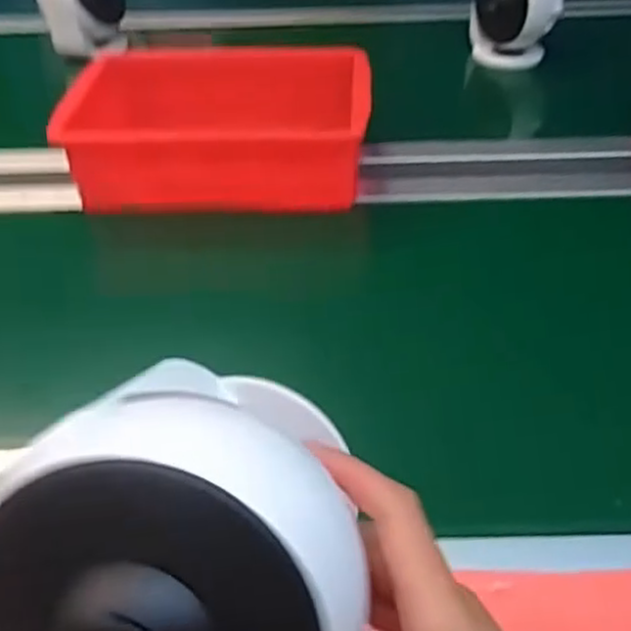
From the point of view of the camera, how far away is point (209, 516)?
186 mm

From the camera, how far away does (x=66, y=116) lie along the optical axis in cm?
73.2

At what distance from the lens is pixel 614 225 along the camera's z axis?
0.750 metres

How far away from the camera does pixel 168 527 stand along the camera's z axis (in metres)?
0.187

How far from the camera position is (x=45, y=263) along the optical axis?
150.9cm

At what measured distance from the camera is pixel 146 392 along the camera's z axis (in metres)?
0.234

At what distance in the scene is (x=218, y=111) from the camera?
891 millimetres

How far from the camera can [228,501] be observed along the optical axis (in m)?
0.185

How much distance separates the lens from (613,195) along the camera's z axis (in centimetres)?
74.1
